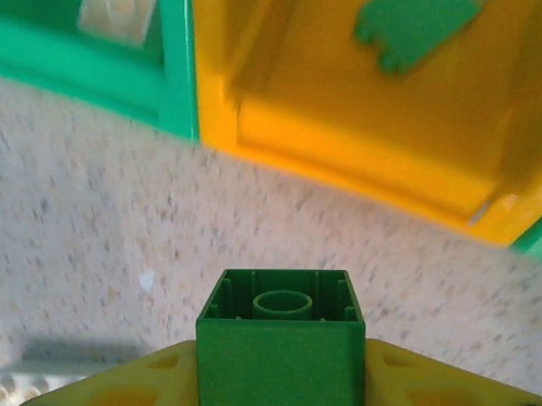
Input: For this image, determine the depth of the surface at (x=117, y=283). Measure in inches.
Output: 8
Input: what depth is the surface at (x=121, y=250) at
Measure in inches.
Output: 8
Input: How far does the camera sit from the yellow bin @ (x=338, y=173) (inches)?
Output: 6
Input: What's the depth of the surface at (x=460, y=109) in this frame (inches)?
Output: 7
Input: Work out how far the surface at (x=263, y=279) is from the camera's viewpoint. Measure in inches.
Output: 4
